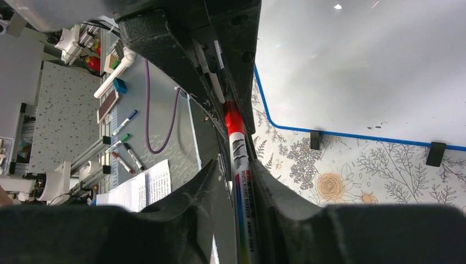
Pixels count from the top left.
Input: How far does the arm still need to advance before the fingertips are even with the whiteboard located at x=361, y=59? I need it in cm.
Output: 15.5 cm
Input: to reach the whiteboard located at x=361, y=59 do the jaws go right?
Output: yes
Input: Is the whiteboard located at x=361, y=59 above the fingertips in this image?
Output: yes
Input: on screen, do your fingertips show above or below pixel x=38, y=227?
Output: above
